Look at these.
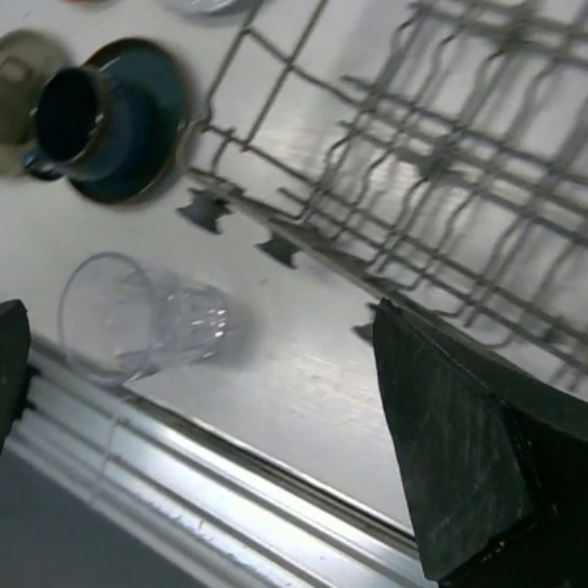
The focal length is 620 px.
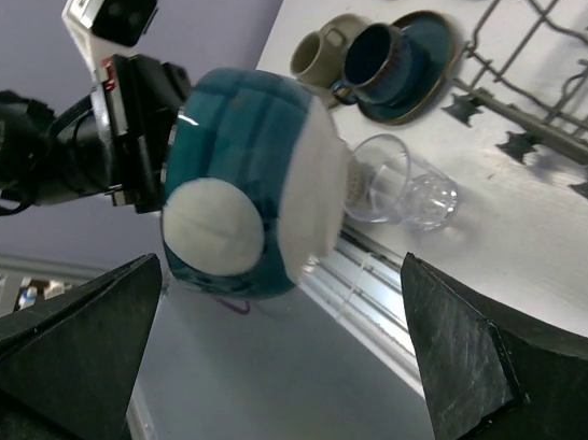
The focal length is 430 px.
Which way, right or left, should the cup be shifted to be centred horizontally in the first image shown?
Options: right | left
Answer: right
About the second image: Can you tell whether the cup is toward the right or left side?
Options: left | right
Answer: right
